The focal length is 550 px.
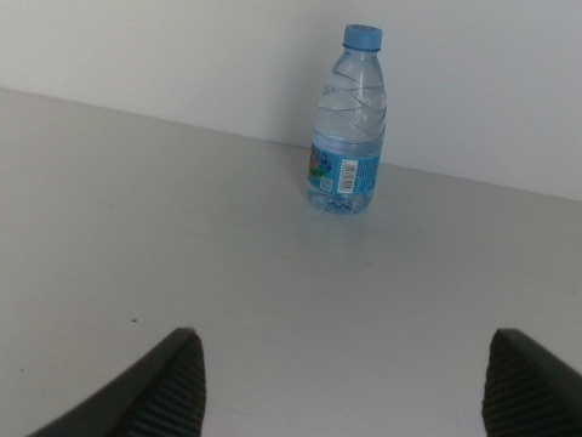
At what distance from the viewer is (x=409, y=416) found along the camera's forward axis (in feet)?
1.024

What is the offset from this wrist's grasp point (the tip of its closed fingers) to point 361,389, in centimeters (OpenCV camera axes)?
(3.1, 7.0, 21.0)

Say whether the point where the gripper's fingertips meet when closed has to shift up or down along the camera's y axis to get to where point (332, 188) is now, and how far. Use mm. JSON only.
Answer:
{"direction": "up", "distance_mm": 60}

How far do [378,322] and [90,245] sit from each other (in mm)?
229

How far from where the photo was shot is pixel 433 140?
0.617 m

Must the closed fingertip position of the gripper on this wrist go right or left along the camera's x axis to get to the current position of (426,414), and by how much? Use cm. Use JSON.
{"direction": "right", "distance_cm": 6.6}

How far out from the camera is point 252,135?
671mm

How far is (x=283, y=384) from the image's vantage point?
1.066 feet

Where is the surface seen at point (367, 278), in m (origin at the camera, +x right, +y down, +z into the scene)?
(0.062, 0.048, 0.435)

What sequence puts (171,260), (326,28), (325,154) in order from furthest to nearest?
(326,28)
(325,154)
(171,260)

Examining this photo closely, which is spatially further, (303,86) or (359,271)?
(303,86)

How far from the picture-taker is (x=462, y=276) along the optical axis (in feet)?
1.490

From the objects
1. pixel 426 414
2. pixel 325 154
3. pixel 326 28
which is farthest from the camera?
pixel 326 28

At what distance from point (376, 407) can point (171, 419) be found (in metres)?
0.242

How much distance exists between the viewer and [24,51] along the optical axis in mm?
681

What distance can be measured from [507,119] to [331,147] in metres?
0.224

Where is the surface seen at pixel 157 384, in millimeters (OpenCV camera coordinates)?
(-22, 27, 91)

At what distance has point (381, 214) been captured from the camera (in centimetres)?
54.1

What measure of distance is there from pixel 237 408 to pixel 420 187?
375 millimetres

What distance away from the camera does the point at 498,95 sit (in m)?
0.576

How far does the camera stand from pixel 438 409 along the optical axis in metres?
0.320

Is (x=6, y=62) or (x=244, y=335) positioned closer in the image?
(x=244, y=335)

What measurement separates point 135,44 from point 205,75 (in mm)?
88

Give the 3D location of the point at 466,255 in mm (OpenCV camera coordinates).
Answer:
(157, 33, 484)

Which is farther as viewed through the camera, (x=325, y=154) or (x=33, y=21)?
(x=33, y=21)

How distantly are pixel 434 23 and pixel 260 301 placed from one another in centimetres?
34.8

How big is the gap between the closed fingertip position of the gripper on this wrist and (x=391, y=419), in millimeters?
213
